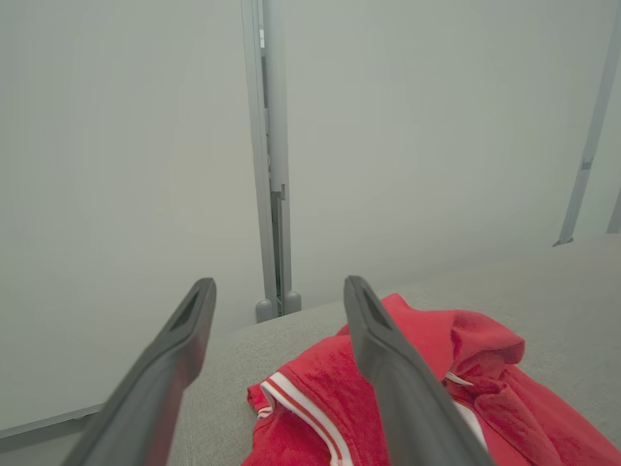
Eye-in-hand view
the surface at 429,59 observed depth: 712 mm
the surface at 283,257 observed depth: 720 mm
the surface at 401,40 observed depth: 676 mm
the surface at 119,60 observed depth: 491 mm
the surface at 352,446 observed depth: 171 mm
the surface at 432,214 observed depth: 854 mm
